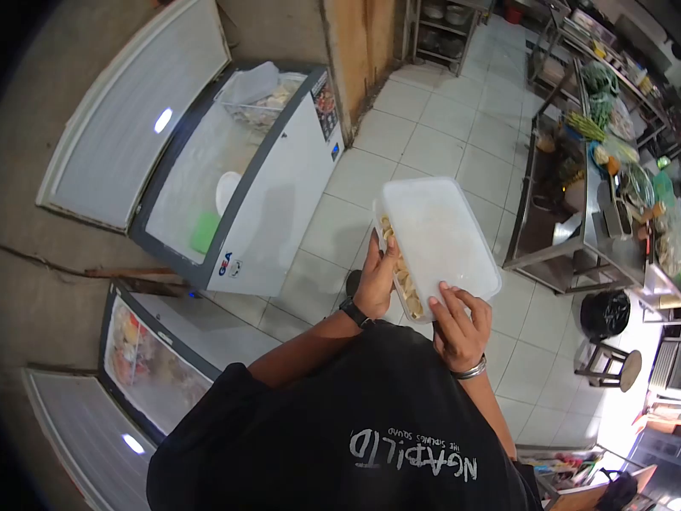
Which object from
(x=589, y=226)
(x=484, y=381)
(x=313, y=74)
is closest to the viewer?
(x=484, y=381)

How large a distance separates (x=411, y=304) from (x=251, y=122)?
118.0 centimetres

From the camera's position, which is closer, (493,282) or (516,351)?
(493,282)

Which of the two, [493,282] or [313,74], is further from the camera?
[313,74]

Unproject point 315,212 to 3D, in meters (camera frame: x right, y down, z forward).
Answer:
(-0.153, -0.257, 1.572)

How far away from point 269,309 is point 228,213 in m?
0.81

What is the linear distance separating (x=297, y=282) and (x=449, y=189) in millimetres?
1198

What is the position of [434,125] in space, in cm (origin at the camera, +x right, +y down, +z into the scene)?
(64.3, -93.3, 161.0)

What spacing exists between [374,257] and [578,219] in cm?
173.7

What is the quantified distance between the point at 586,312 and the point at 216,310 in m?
2.45

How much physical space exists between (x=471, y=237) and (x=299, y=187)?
971 millimetres

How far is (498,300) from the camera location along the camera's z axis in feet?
4.44

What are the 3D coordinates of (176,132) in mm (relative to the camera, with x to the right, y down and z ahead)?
(-765, -551, 927)

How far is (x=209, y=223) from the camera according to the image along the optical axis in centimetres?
128.9

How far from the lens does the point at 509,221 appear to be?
1.39 m

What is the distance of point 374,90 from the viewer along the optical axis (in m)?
1.64

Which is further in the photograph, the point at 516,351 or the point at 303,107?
the point at 516,351

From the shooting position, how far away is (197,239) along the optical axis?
124.3 cm

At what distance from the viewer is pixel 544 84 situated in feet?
4.63

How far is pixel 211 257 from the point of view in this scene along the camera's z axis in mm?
878

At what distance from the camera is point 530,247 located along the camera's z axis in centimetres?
127.3

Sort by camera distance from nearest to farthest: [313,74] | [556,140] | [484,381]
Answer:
[484,381] → [313,74] → [556,140]

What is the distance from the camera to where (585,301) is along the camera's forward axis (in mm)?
1165
